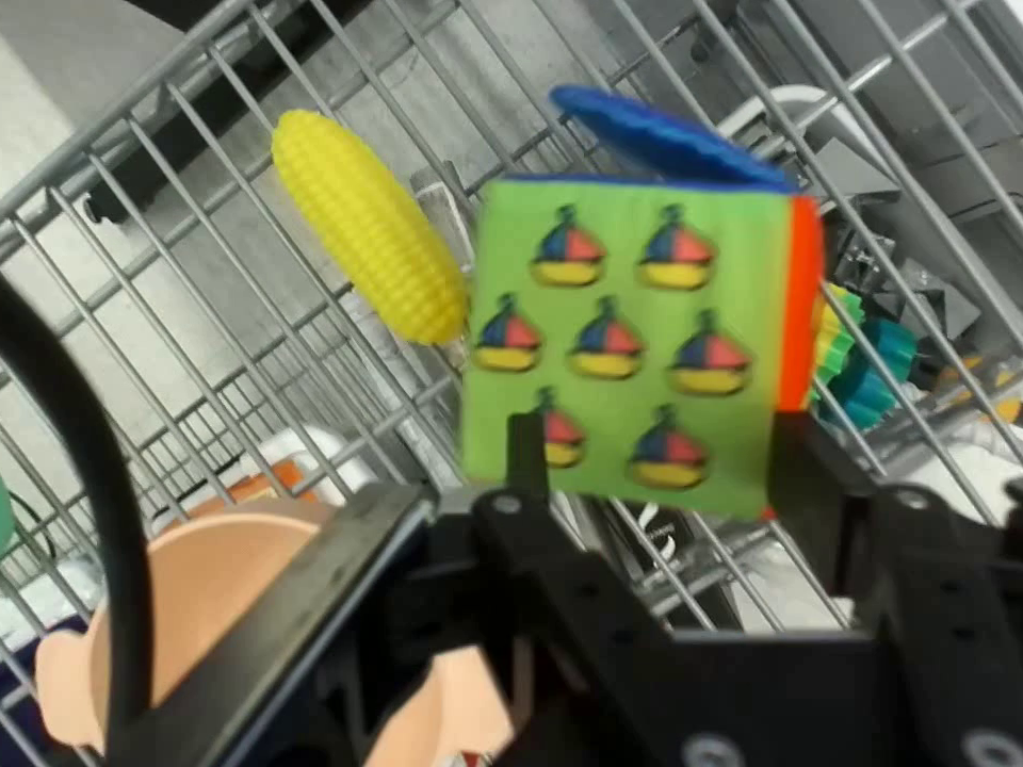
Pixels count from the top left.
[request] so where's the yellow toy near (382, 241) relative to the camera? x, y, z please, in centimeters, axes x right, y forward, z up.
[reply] -5.0, 25.7, 4.8
